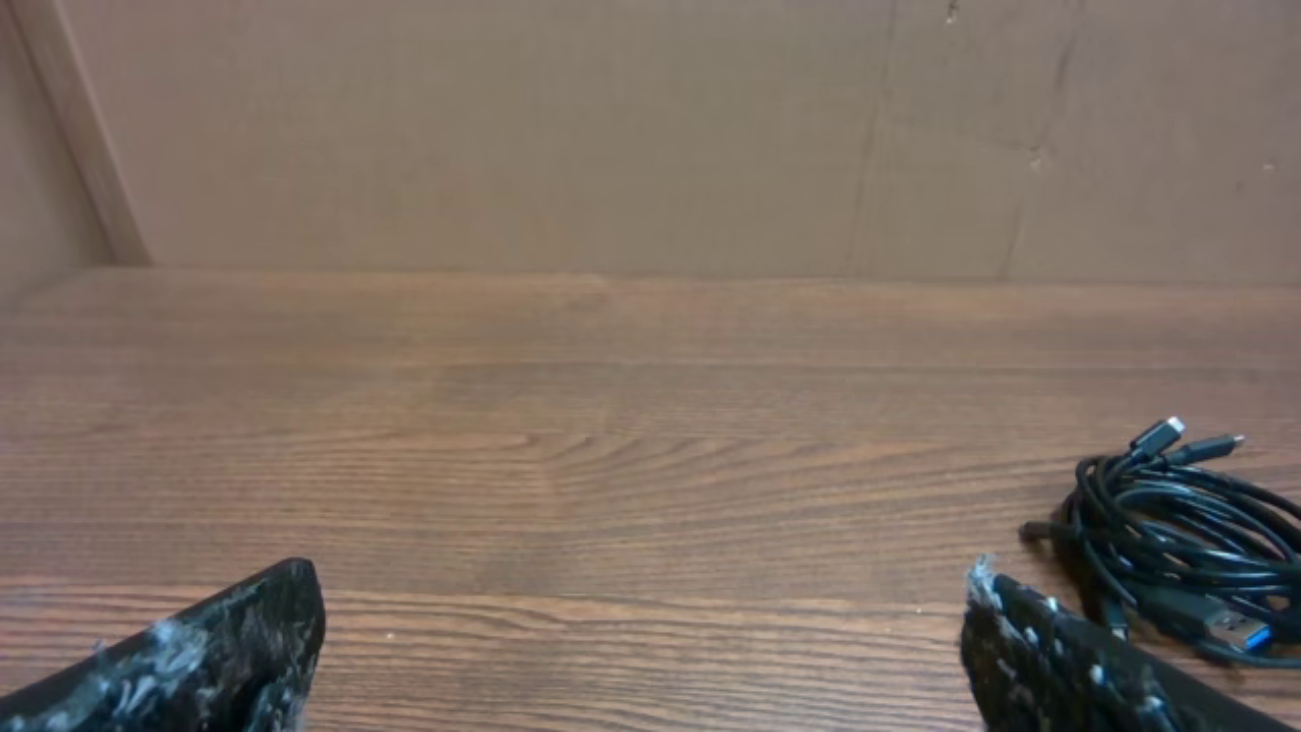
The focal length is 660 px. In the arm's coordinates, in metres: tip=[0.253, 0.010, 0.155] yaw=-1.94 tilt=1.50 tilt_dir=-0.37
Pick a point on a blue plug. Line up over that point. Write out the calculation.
Blue plug: pixel (1251, 641)
Going straight down, the gripper lands: below the image
Gap right in the image ≈ 0.248 m
Gap up in the image ≈ 0.111 m
Image right, in the arm's axes = (cos(yaw), sin(yaw)) = (cos(-1.94), sin(-1.94)) = (-0.361, -0.933)
Image up, in the arm's axes = (-sin(yaw), cos(yaw)) = (0.933, -0.361)
Move = gap right × image right + gap up × image up = 0.248 × (-0.361, -0.933) + 0.111 × (0.933, -0.361) = (0.014, -0.271) m
New position = tip + move = (0.253, 0.010) + (0.014, -0.271) = (0.267, -0.261) m
Length of the move = √(0.014² + (-0.271)²) = 0.271 m
Lined up before moving (within 0.02 m)? 0.271 ≥ 0.02, so no
